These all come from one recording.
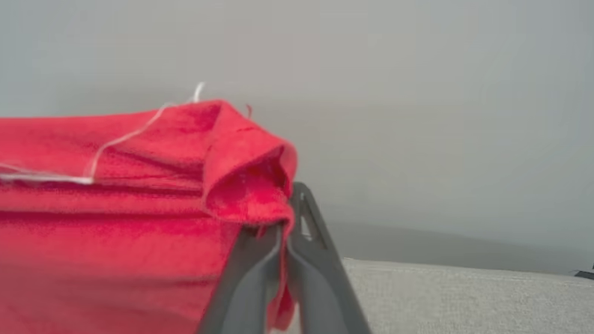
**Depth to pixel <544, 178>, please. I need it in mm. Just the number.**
456

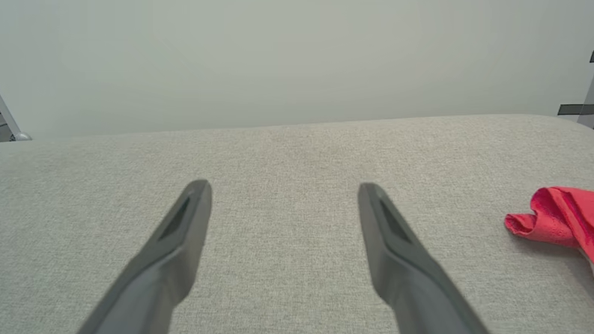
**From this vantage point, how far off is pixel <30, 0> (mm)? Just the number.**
638

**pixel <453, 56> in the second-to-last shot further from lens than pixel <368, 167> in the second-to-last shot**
no

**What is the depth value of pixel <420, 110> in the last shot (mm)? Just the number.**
675

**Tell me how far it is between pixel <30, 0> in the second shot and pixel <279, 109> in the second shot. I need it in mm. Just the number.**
513

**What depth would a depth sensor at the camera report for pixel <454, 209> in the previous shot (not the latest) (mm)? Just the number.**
526

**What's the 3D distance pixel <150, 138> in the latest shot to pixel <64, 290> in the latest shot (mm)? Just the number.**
267

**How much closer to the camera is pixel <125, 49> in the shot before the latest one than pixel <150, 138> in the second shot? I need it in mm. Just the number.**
123

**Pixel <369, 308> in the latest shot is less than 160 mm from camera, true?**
no

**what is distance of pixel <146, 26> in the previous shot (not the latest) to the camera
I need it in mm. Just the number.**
361

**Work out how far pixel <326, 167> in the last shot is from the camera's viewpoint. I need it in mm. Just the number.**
406

